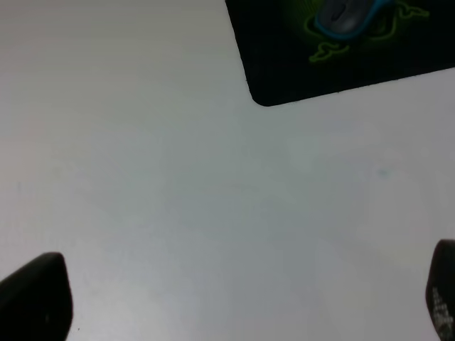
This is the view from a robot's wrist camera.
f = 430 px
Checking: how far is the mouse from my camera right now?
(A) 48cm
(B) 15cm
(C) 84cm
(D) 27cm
(A) 48cm

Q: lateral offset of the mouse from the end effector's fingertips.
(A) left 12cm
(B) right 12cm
(B) right 12cm

